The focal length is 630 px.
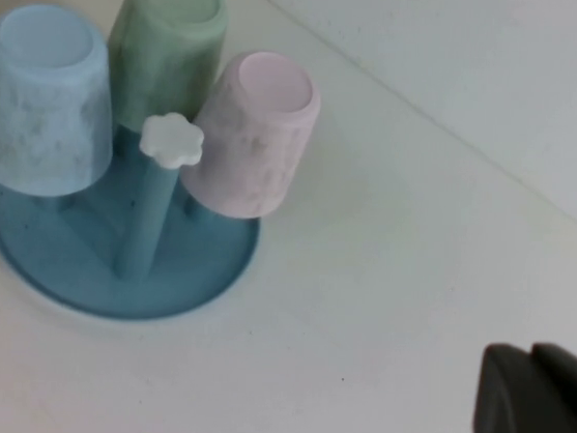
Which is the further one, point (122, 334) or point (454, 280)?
point (454, 280)

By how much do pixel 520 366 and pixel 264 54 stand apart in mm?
273

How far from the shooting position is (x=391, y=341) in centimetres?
46.2

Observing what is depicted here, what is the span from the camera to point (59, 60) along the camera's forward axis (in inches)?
11.78

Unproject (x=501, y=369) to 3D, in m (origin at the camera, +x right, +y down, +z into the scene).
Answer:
(0.035, 0.025, 0.106)

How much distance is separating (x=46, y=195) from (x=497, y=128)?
0.423m

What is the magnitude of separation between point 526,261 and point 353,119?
0.198m

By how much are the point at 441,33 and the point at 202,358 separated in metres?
0.363

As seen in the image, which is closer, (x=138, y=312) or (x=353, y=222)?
(x=138, y=312)

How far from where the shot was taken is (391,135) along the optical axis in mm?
584

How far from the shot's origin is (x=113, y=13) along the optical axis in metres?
0.533

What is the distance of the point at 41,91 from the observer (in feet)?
0.983

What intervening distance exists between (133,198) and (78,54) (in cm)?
15.3

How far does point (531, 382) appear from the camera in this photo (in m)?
0.099

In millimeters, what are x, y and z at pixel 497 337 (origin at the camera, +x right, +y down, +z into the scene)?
(165, 95, 502)

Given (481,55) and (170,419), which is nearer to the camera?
(170,419)

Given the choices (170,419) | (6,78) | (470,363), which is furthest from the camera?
(470,363)

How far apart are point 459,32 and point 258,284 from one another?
0.296 metres

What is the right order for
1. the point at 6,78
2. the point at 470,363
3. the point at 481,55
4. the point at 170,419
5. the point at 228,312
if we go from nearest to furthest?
1. the point at 6,78
2. the point at 170,419
3. the point at 228,312
4. the point at 470,363
5. the point at 481,55

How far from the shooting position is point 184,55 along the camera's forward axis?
363 millimetres

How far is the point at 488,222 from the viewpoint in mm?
570

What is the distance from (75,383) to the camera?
364 millimetres

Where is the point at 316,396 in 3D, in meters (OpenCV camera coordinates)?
(0.018, 0.119, 0.416)
